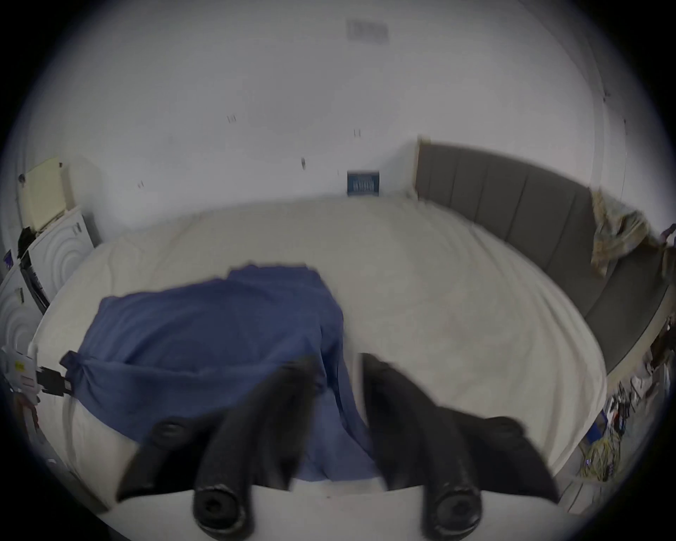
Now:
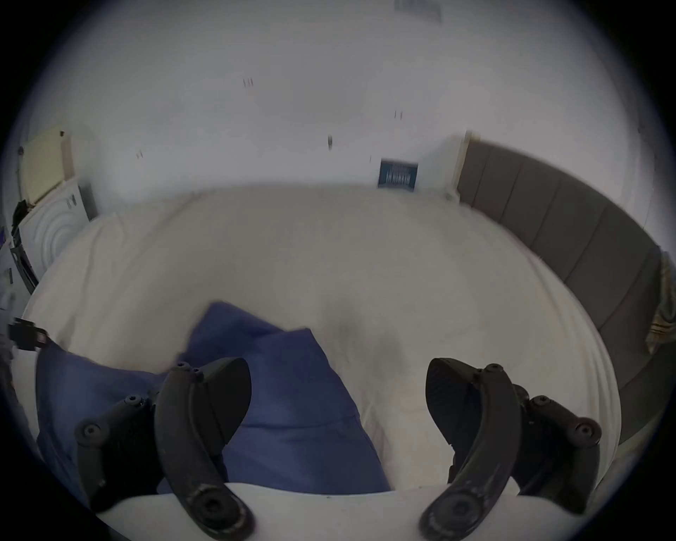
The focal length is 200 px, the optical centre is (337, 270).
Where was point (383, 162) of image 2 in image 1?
[349, 173]
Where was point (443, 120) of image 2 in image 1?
[396, 131]
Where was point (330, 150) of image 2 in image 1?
[304, 170]
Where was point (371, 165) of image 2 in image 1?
[339, 178]
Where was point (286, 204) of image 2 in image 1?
[273, 216]
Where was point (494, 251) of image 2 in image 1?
[437, 228]
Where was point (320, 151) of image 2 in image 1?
[296, 172]
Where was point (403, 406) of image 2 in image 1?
[355, 316]
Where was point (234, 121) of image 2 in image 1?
[223, 152]
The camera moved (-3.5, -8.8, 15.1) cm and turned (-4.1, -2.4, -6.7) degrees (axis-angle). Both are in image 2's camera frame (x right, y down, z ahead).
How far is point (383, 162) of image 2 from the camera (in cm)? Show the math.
Match in image 1: (349, 173)
Lens distortion: too large to triangulate
Depth: about 76.8 cm
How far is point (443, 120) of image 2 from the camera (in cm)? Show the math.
Match in image 1: (396, 131)
Lens distortion: too large to triangulate
Depth: about 63.7 cm
